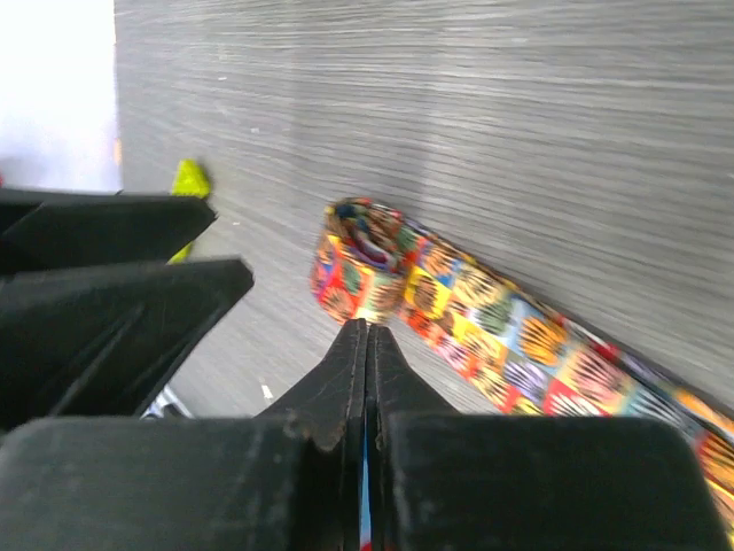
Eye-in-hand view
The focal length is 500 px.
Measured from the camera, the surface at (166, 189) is 46.0 centimeters away.
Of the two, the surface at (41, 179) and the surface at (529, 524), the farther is the surface at (41, 179).
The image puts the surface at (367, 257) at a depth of 22.0 centimeters.
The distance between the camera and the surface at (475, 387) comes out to 22.3 centimeters.
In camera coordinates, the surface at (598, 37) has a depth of 16.1 centimeters.
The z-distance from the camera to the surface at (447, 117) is 21.1 centimeters.
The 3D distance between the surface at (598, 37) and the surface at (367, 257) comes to 11.9 centimeters.
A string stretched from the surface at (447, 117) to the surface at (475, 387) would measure 11.9 centimeters.
